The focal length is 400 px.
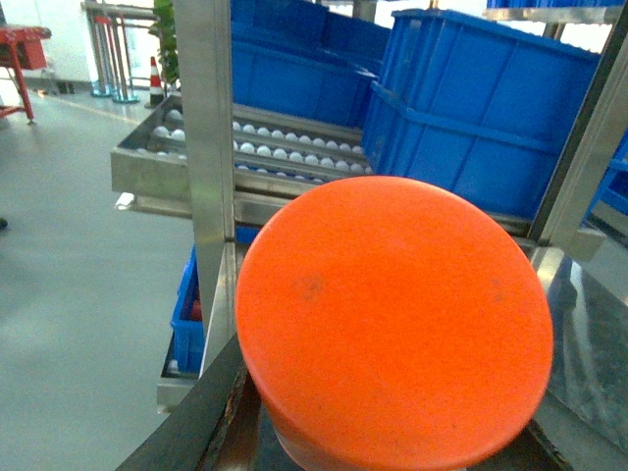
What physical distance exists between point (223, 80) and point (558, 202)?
602mm

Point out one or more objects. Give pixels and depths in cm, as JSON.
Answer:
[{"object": "steel post", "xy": [212, 118], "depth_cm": 55.3}]

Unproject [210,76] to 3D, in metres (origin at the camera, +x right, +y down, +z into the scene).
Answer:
(-0.145, -0.224, 0.521)

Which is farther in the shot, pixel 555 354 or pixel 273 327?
pixel 555 354

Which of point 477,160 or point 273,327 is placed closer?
point 273,327

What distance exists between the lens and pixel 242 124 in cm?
102.1

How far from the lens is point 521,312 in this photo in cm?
6.3

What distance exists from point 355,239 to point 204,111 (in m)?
0.541

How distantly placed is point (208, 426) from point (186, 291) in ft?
3.251

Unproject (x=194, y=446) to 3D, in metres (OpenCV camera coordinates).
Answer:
(-0.019, 0.031, 0.061)

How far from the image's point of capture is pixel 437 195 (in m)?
0.068

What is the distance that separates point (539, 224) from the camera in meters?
0.742

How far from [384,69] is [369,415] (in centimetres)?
91.1

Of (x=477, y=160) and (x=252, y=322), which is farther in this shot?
(x=477, y=160)

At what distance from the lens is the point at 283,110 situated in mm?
1114

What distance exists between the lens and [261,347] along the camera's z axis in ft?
0.207

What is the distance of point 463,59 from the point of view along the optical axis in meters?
0.652

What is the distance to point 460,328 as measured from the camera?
61 millimetres
